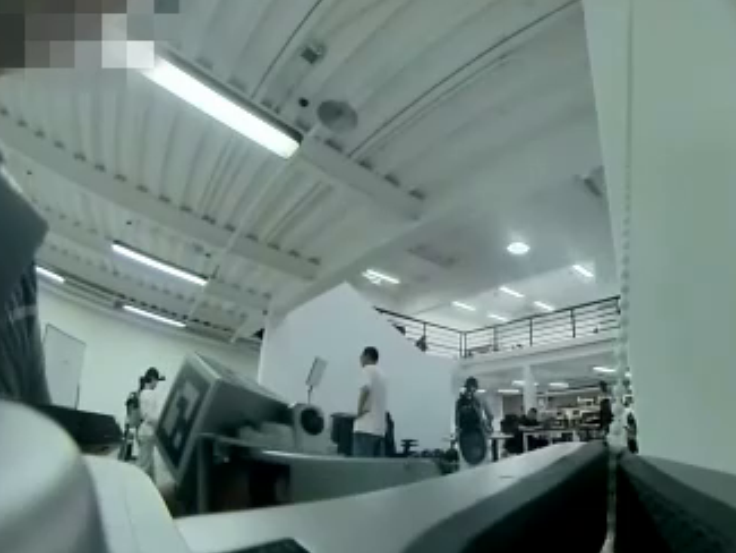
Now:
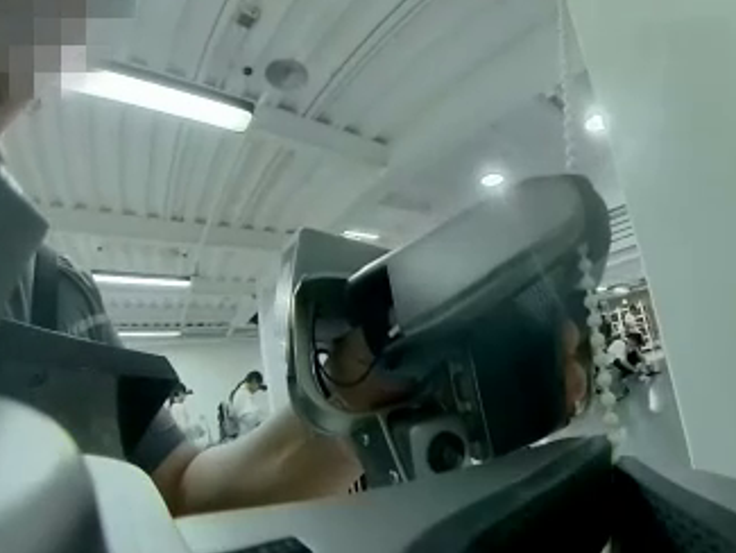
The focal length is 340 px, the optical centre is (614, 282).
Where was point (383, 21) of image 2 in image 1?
[437, 85]
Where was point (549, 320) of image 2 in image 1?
hidden
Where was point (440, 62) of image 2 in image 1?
[484, 132]
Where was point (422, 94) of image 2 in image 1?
[463, 158]
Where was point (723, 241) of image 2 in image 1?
[720, 399]
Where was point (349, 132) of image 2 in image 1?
[388, 181]
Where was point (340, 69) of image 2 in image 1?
[390, 121]
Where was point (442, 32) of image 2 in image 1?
[490, 105]
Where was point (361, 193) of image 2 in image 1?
[390, 239]
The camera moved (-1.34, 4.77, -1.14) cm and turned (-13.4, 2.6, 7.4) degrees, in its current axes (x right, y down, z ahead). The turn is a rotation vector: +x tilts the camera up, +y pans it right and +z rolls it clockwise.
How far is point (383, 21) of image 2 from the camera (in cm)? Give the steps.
Same point in image 1: (437, 85)
Lens distortion: too large to triangulate
Depth ≈ 119.1 cm
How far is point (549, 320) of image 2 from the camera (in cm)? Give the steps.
Same point in image 1: hidden, so can't triangulate
Depth ≈ 13.8 cm
